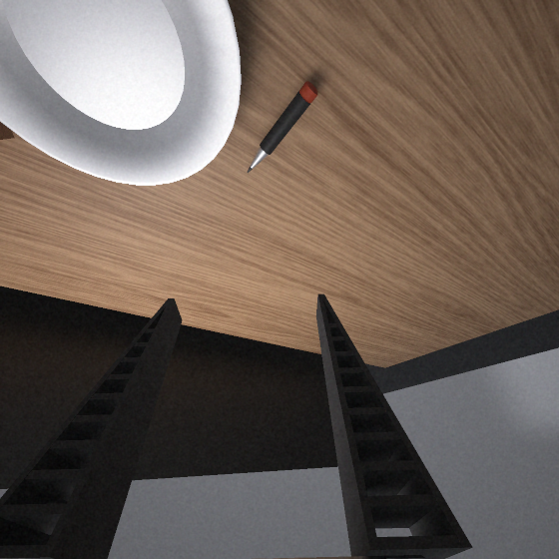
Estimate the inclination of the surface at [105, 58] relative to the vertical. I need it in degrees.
90 degrees.

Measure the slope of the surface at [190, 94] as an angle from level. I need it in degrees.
24 degrees.

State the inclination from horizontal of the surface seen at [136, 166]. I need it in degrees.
30 degrees.

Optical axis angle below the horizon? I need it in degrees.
35 degrees.

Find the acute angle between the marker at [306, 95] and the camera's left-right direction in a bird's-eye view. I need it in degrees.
51 degrees.

